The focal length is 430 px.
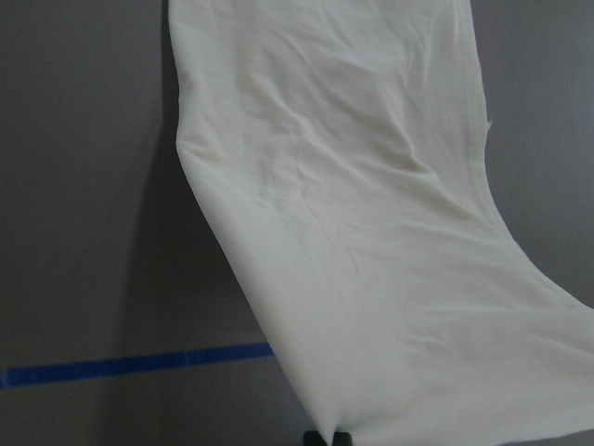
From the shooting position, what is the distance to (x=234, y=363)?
29.0 cm

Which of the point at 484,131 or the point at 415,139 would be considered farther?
the point at 484,131

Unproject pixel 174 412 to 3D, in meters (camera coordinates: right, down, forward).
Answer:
(-0.076, 0.116, 0.270)

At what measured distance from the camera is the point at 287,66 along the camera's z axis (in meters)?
0.325

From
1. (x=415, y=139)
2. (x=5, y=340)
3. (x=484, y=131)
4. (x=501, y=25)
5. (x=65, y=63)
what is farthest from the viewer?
(x=501, y=25)

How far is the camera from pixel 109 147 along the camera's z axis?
0.890 feet

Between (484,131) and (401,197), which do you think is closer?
(401,197)

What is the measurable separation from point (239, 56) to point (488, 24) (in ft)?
0.941

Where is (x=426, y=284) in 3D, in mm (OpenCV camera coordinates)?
(100, 46, 336)

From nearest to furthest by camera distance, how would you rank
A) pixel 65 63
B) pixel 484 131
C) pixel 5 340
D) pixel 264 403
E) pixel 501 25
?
1. pixel 5 340
2. pixel 65 63
3. pixel 264 403
4. pixel 484 131
5. pixel 501 25

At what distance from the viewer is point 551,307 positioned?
1.231ft

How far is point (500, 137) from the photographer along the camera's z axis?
44.4cm

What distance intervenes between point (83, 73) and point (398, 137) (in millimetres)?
240

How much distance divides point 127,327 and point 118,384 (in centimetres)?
3.3

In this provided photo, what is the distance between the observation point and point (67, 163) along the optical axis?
26.0cm

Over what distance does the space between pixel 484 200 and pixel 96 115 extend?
0.332 m

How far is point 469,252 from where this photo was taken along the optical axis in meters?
0.367

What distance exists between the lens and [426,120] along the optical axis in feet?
1.289

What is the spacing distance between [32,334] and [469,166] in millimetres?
372

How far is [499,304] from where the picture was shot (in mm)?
356

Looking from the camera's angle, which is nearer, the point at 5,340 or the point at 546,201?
the point at 5,340

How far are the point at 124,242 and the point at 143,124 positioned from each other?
7.7 centimetres

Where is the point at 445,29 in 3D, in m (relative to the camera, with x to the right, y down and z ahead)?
(0.140, -0.185, 0.407)
